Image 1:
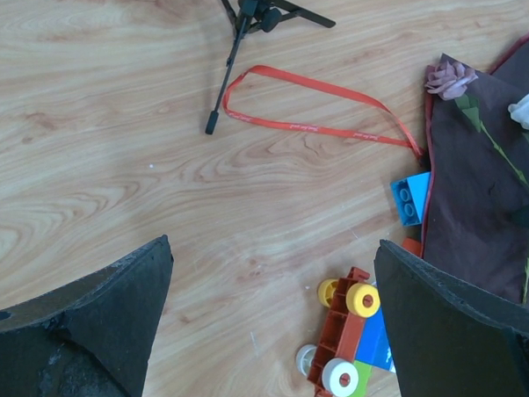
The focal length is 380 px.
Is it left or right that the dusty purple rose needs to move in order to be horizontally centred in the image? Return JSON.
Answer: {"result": "left"}
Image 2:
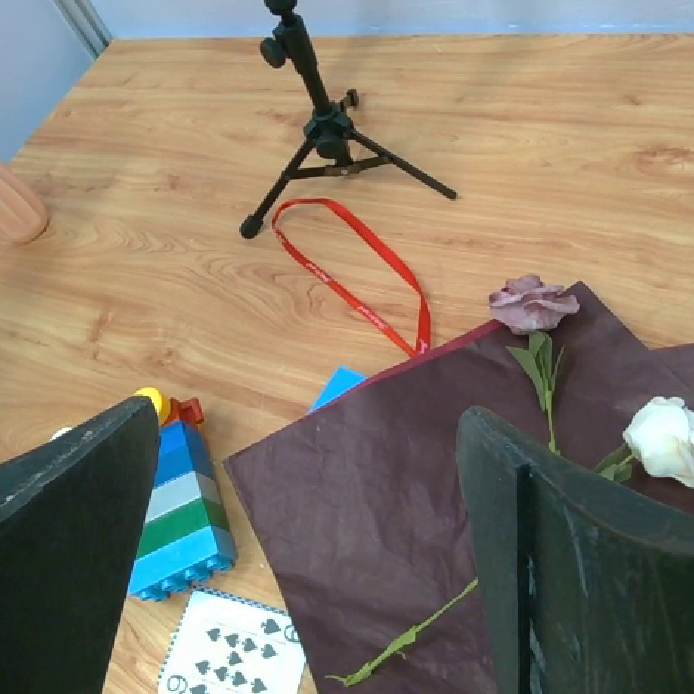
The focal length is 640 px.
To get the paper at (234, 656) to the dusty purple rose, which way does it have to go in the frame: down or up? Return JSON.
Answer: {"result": "up"}
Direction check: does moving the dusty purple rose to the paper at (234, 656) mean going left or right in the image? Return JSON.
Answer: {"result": "left"}
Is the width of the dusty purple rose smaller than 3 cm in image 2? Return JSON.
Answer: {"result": false}
